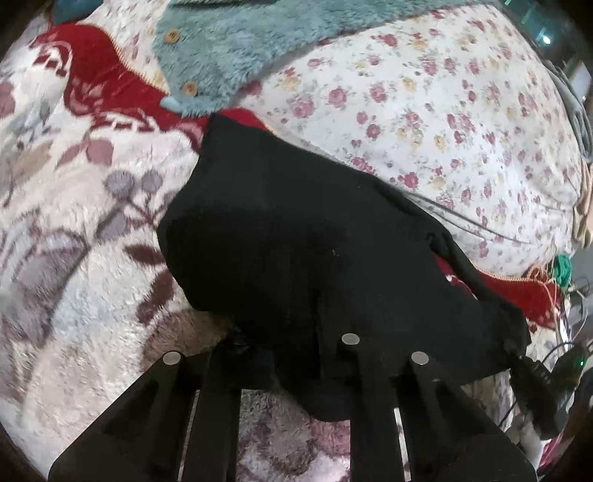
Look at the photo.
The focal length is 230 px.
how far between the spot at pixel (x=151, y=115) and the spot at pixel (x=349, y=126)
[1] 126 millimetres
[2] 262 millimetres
[2]
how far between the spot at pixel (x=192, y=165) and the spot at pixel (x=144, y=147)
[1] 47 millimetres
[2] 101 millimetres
[1]
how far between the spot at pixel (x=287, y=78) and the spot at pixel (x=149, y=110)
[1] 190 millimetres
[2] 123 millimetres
[1]
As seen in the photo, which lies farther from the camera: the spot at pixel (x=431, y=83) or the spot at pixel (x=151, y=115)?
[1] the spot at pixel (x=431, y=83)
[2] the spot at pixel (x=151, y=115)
[1]
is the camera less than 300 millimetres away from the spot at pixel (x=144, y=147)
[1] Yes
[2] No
[1]
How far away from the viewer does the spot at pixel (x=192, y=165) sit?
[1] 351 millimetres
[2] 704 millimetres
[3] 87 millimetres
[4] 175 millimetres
[4]
